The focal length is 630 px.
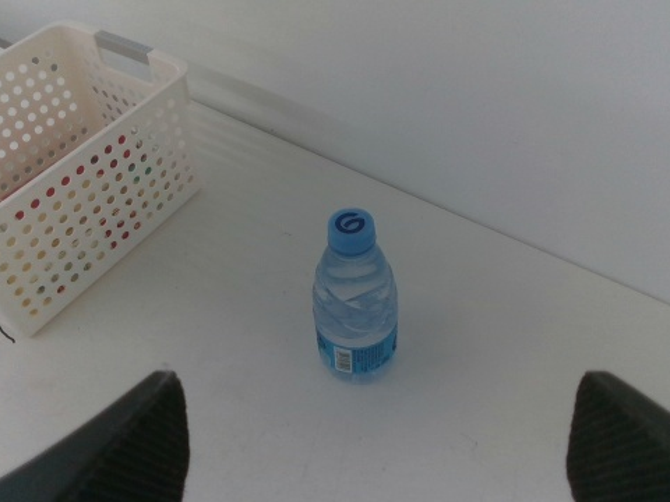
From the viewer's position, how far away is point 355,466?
47.8 cm

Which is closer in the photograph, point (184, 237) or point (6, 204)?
point (6, 204)

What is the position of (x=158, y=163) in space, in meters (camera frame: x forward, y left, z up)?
(0.598, 0.166, 0.082)

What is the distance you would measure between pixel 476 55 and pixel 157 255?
35.1 centimetres

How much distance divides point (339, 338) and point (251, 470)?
0.397 feet

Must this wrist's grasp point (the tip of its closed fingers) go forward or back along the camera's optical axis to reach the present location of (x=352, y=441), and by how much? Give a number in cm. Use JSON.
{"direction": "forward", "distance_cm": 37.2}

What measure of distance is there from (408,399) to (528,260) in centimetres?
19.1

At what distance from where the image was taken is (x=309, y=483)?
470 mm

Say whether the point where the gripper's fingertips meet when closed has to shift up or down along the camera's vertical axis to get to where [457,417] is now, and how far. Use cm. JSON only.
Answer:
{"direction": "down", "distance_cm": 10.1}

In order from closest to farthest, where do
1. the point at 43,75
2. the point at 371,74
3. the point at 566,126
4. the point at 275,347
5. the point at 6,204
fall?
the point at 6,204 < the point at 566,126 < the point at 275,347 < the point at 371,74 < the point at 43,75

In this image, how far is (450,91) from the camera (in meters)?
0.556

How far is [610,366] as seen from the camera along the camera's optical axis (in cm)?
52.5

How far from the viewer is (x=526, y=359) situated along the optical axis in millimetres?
533

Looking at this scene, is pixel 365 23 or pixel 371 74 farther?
pixel 371 74

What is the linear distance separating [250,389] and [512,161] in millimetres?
305

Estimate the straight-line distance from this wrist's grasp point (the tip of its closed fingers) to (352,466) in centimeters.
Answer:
38.2

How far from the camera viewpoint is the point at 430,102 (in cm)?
58.0

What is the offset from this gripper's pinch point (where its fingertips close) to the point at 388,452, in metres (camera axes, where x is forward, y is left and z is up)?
(0.365, -0.033, -0.123)

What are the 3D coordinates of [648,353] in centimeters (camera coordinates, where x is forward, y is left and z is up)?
(53.1, -26.4, -8.7)

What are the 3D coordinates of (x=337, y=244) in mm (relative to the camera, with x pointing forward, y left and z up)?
(405, -1, 4)

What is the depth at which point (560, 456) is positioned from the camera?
18.74 inches

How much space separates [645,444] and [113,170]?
1.724 feet

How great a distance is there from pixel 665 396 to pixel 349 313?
27.1 centimetres

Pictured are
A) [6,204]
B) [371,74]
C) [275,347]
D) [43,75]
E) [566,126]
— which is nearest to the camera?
[6,204]

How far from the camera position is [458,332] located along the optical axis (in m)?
0.554

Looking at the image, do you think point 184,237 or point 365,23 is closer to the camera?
point 365,23

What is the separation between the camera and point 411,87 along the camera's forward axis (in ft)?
1.906
